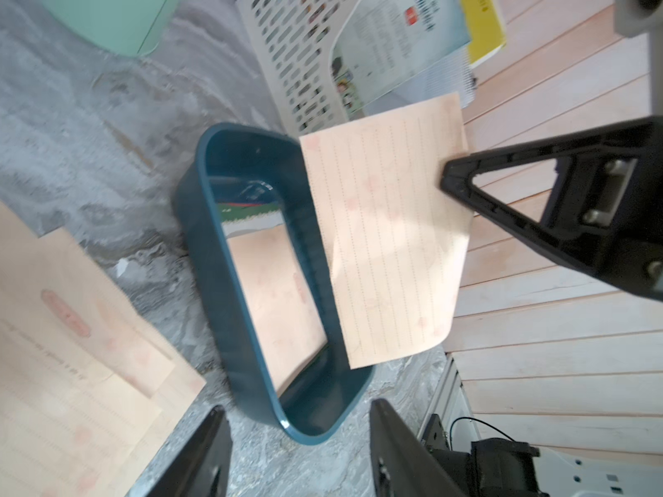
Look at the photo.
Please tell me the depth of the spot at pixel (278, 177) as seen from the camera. About 307 mm
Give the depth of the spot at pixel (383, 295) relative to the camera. About 178 mm
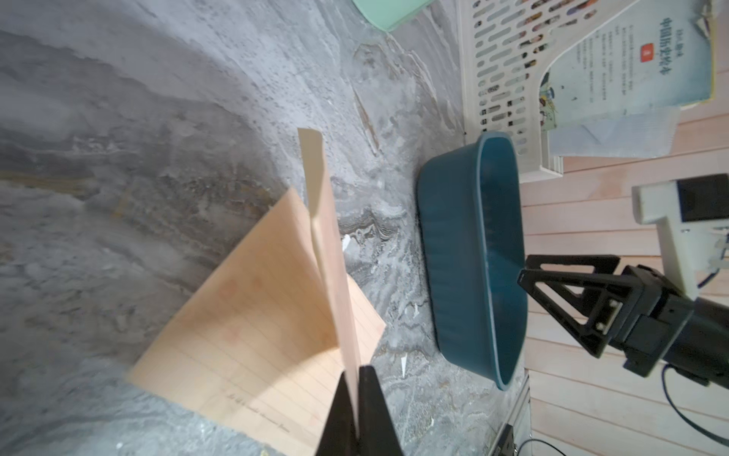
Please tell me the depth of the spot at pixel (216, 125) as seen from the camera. About 125 mm
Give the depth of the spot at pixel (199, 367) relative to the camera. About 115 mm
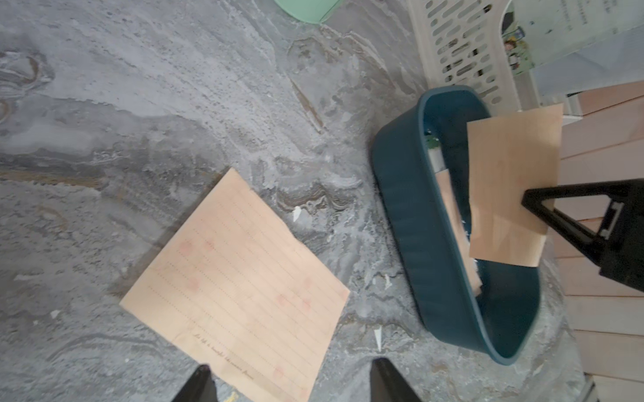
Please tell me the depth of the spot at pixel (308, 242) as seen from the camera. About 237 mm
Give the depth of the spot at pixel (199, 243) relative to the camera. About 178 mm
